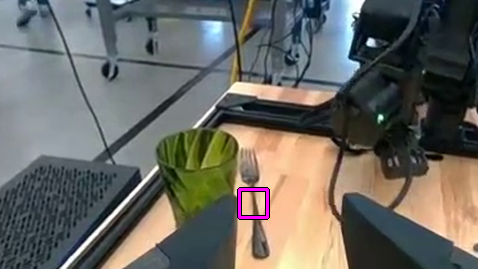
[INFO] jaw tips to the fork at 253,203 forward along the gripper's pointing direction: 393 mm.
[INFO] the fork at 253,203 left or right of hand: Left.
